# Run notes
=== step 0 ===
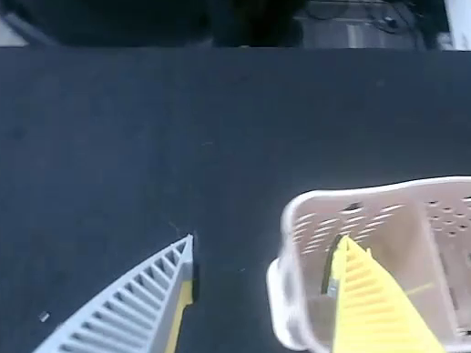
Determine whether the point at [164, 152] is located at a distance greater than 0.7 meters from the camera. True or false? False
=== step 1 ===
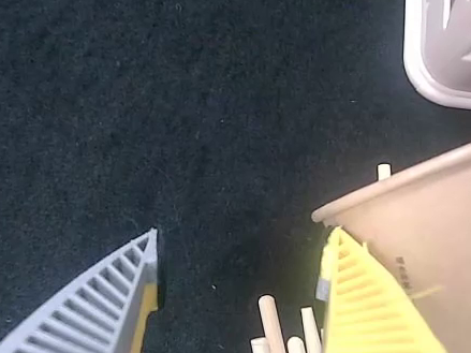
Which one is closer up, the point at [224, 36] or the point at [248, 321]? The point at [248, 321]
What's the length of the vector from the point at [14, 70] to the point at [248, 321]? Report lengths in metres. 0.128 meters
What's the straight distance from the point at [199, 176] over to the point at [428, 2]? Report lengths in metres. 0.109 meters
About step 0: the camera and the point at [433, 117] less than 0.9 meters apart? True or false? True
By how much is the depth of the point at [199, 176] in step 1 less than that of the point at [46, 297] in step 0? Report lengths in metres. 0.148 meters
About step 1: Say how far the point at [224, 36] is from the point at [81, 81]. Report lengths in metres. 0.059 meters
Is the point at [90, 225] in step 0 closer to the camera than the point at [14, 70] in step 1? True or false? False
